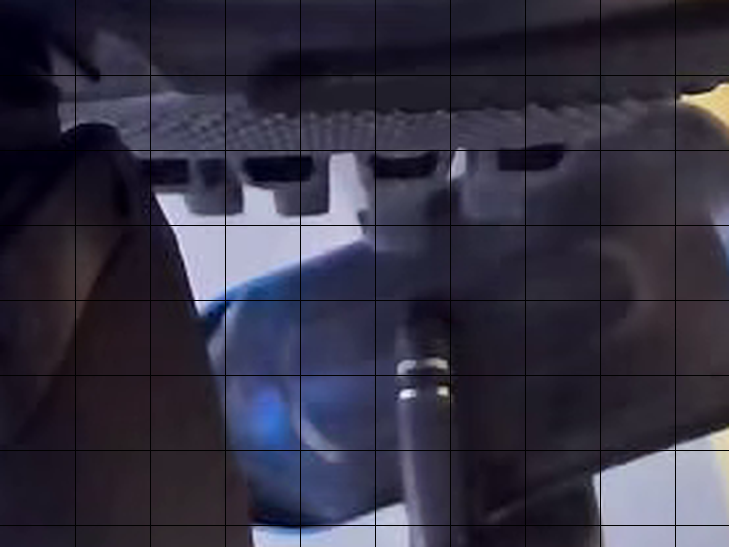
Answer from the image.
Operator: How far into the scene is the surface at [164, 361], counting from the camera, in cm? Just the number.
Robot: 7.2
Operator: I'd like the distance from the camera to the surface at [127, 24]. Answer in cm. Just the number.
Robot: 5.5
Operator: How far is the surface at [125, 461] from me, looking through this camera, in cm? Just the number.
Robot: 6.2
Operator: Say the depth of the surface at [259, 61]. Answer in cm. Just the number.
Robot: 6.1
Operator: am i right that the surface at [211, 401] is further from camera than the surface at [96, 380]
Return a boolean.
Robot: True
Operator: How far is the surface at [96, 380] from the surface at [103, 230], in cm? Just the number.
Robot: 1.3
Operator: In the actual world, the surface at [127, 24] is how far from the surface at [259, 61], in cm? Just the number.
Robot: 1.1
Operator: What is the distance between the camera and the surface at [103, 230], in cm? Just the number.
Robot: 6.5
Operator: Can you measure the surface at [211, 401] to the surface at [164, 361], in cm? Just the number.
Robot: 1.1
